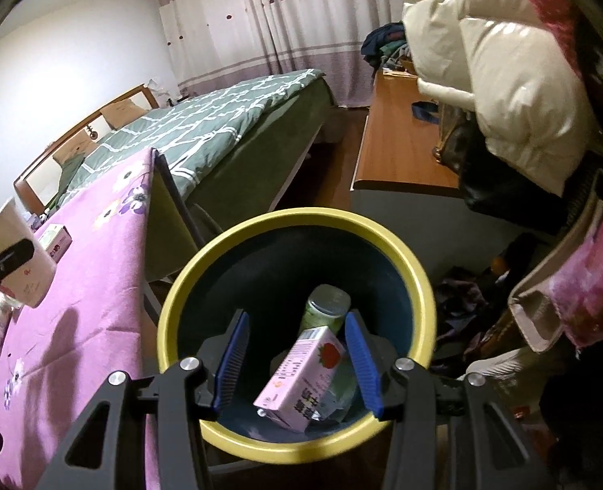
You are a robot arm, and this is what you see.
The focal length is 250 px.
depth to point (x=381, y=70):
1.47 metres
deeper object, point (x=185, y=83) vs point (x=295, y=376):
point (x=185, y=83)
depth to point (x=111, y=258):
0.21 metres
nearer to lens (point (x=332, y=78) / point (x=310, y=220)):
point (x=310, y=220)
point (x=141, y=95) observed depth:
2.18 metres
